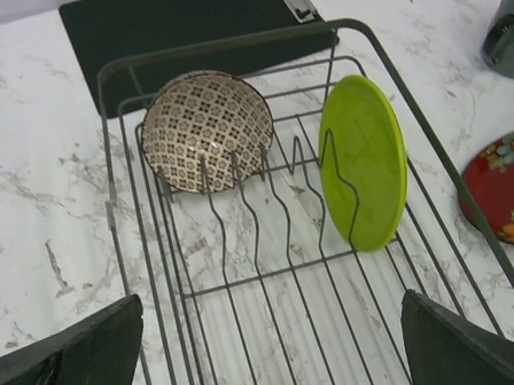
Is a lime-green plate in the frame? yes
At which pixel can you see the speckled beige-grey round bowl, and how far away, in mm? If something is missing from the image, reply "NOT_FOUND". 207,128, 440 mm
